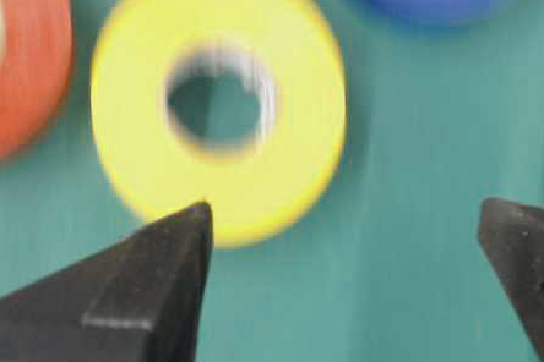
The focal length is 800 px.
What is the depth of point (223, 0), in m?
0.235
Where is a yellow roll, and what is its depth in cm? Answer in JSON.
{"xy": [306, 104], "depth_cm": 23.5}
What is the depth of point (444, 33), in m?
0.260
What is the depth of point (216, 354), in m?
0.242
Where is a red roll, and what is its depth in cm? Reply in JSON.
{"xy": [25, 60], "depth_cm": 23.0}
